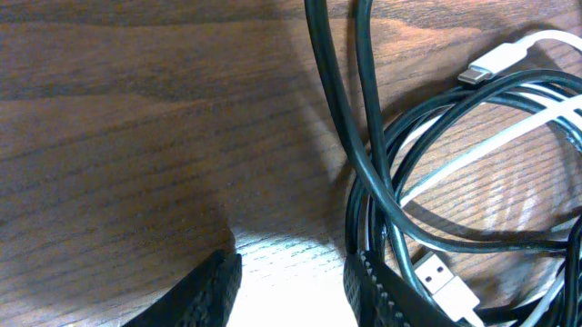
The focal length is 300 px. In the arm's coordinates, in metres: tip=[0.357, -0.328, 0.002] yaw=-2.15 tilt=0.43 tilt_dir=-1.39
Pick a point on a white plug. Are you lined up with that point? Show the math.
White plug: at (453, 295)
Where the gripper would land: (283, 257)
Offset right in the image ≈ 0.067 m
Offset up in the image ≈ -0.021 m
Image right, in the arm's axes = (cos(yaw), sin(yaw)) = (cos(-2.15), sin(-2.15)) = (-0.547, -0.837)
Image up, in the arm's axes = (-sin(yaw), cos(yaw)) = (0.837, -0.547)
Move = offset right × image right + offset up × image up = 0.067 × (-0.547, -0.837) + (-0.021) × (0.837, -0.547) = (-0.054, -0.045) m
Goal = tip + move = (0.357, -0.328) + (-0.054, -0.045) = (0.303, -0.373) m
Distance to move = √((-0.054)² + (-0.045)²) = 0.070 m
Lined up (within 0.02 m)? 0.070 ≥ 0.02, so no
